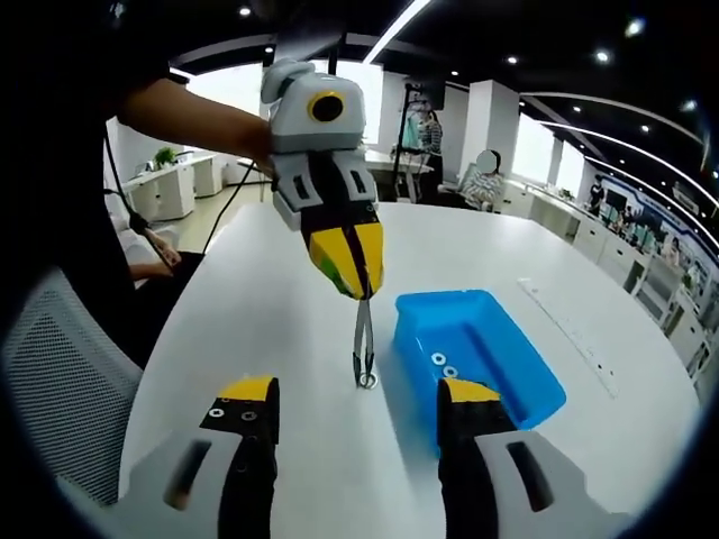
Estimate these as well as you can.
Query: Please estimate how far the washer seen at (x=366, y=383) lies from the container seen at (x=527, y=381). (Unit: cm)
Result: 16.1 cm
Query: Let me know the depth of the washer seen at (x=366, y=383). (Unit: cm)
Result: 20.1 cm
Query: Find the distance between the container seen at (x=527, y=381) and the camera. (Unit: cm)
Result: 17.4 cm
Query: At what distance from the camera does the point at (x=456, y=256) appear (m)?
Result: 0.449 m
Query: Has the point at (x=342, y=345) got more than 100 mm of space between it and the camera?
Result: Yes
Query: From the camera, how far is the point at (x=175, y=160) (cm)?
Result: 250.0 cm
